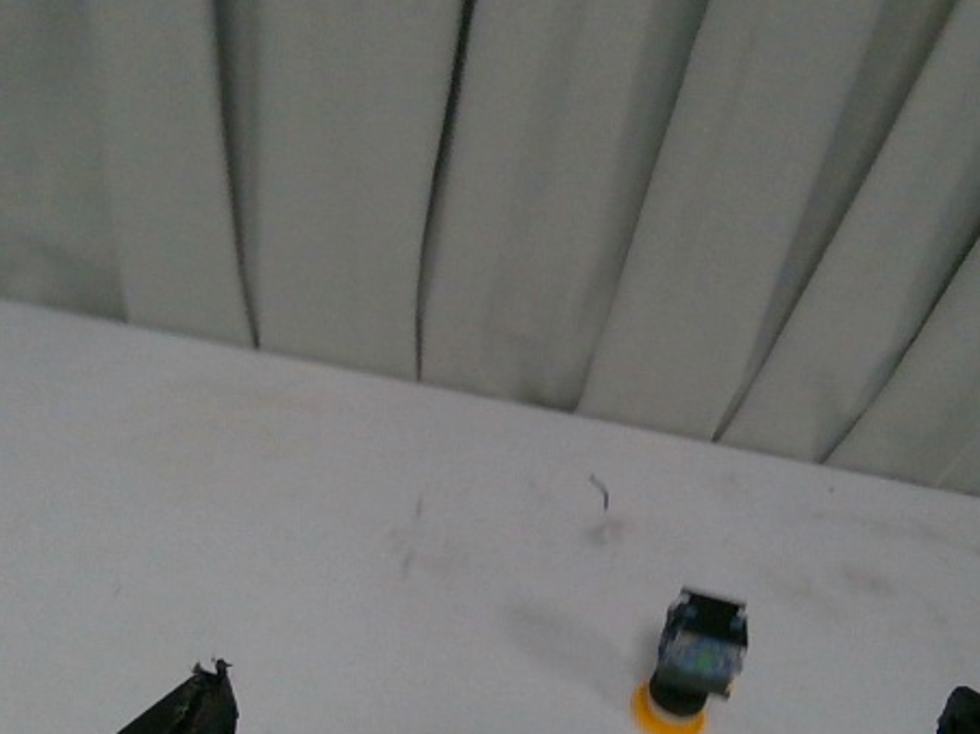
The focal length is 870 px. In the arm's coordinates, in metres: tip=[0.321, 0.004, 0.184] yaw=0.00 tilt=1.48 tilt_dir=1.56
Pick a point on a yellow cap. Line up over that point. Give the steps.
Yellow cap: pixel (652, 717)
Where the gripper would land: below the picture
Gap right in the picture ≈ 0.117 m
Gap up in the picture ≈ 0.225 m
Picture right, in the arm's axes = (cos(yaw), sin(yaw)) = (cos(0.00), sin(0.00)) = (1.000, 0.000)
Picture up, in the arm's axes = (-sin(yaw), cos(yaw)) = (0.000, 1.000)
Move = gap right × picture right + gap up × picture up = 0.117 × (1.000, 0.000) + 0.225 × (0.000, 1.000) = (0.117, 0.225) m
New position = tip + move = (0.321, 0.004) + (0.117, 0.225) = (0.438, 0.229) m
Distance to move = √(0.117² + 0.225²) = 0.254 m
Lined up to begin with (within 0.02 m)? 0.254 ≥ 0.02, so no
